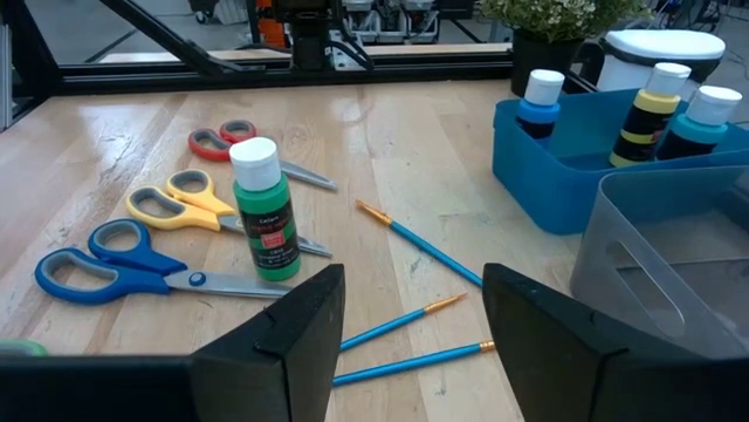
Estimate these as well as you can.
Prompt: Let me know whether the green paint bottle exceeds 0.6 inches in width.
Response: Yes.

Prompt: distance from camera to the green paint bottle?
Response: It's about 9.0 inches away.

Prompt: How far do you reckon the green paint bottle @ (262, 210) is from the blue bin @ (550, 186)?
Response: Close to 8.2 inches.

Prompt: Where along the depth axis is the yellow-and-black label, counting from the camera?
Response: Close to 13.3 inches.

